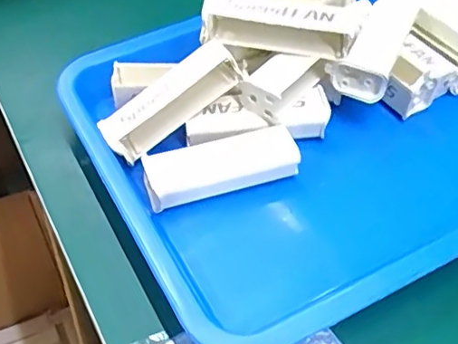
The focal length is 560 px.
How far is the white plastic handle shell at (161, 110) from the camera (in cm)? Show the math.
Edge pixels: (109, 147), (231, 54)
Actual span ≈ 10.5 cm
Span in pixels = √((231 − 109)² + (147 − 54)²) = 153 px
Distance = focal length × actual span ÷ span in pixels = 560 × 10.5 ÷ 153 = 38.4 cm
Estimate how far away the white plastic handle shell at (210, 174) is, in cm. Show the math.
Edge pixels: (145, 186), (298, 148)
Actual span ≈ 10.5 cm
Span in pixels = √((298 − 145)² + (186 − 148)²) = 158 px
Distance = focal length × actual span ÷ span in pixels = 560 × 10.5 ÷ 158 = 37.2 cm
